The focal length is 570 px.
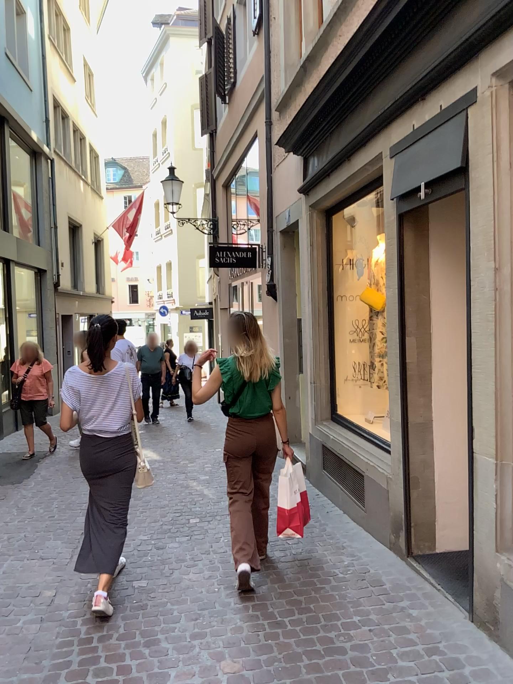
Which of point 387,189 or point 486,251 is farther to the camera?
point 387,189

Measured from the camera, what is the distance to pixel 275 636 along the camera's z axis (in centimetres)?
275

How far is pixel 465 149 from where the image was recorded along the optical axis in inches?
105

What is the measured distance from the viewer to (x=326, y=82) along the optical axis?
4.03 m

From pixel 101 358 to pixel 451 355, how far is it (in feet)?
6.71

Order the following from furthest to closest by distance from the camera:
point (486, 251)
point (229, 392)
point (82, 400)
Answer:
point (229, 392)
point (82, 400)
point (486, 251)

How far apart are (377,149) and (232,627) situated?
2.90 m

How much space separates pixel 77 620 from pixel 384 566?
5.84 ft

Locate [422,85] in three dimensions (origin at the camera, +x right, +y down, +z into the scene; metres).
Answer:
(0.87, -1.34, 3.00)

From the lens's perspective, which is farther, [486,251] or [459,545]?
[459,545]

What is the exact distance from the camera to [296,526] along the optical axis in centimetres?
365

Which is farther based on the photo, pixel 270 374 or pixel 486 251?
pixel 270 374

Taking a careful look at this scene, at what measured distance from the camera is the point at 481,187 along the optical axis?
8.27 feet

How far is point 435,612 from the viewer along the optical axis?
286 centimetres

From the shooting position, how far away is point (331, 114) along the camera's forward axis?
429 cm

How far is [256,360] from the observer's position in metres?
3.44

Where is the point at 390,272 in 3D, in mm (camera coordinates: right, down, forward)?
(833, -424, 3580)

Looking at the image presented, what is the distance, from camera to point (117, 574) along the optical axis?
3502mm

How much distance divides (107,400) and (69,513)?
80.4 inches

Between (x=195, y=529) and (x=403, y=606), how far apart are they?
6.16ft

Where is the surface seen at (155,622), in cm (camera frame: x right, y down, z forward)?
(-53, 147, 296)

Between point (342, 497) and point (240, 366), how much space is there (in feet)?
6.36

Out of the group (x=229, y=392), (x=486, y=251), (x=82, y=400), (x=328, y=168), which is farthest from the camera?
(x=328, y=168)
